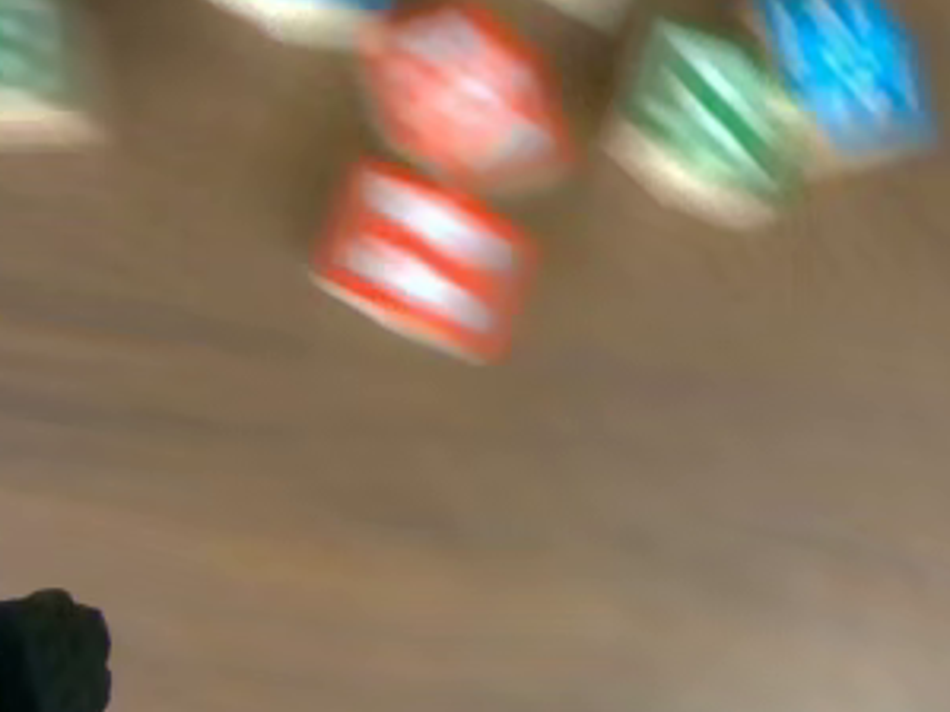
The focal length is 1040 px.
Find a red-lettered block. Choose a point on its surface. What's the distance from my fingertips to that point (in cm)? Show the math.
Where the fingertips would meet: at (604, 645), depth ≈ 9.5 cm
Red-lettered block: at (468, 116), depth ≈ 24.1 cm
Forward = object depth - fingertip depth = 24.1 - 9.5 = 14.6 cm
Right of the fingertips ≈ -3.3 cm
Down from the fingertips ≈ -7.2 cm
Straight-line distance = √(forward² + right² + down²) = √(14.6² + (-3.3)² + (-7.2)²) = 16.6 cm
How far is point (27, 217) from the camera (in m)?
0.248
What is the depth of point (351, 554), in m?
0.252
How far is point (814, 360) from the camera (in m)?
0.282
